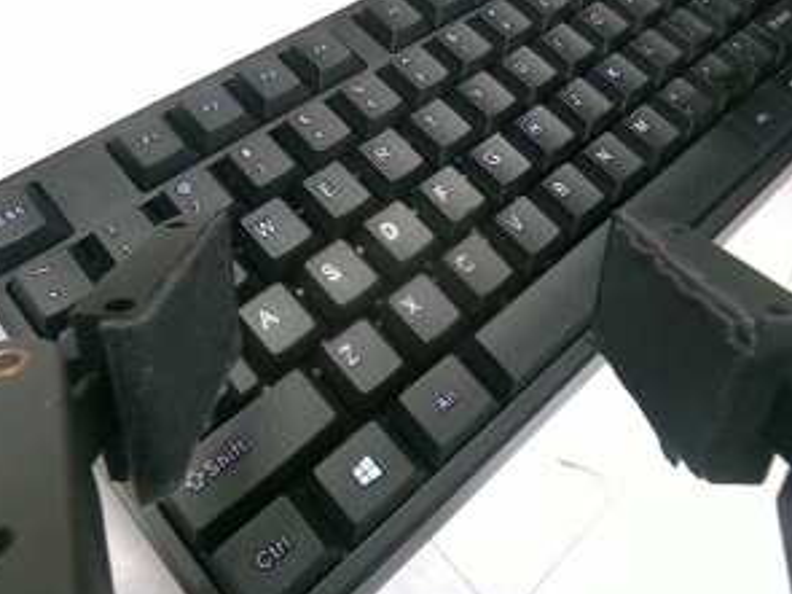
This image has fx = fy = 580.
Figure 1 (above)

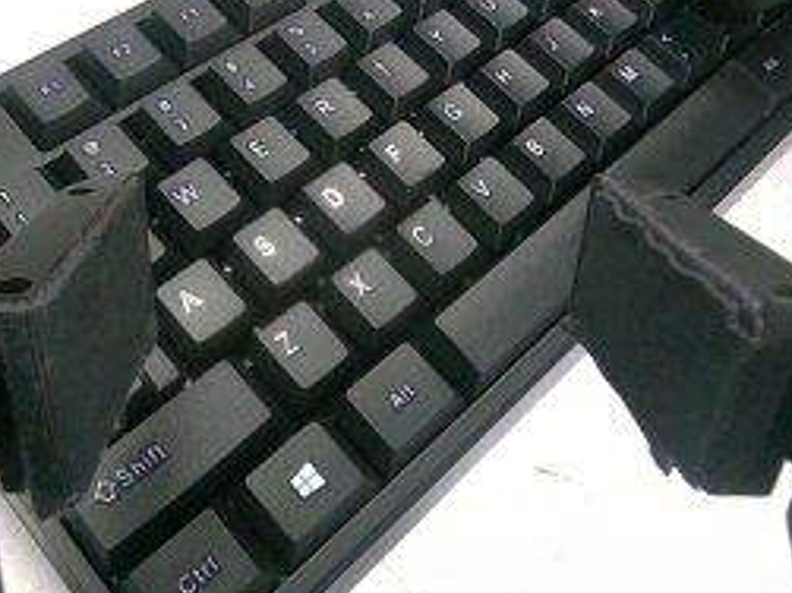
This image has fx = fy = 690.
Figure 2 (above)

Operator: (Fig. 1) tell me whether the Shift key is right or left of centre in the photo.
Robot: Left.
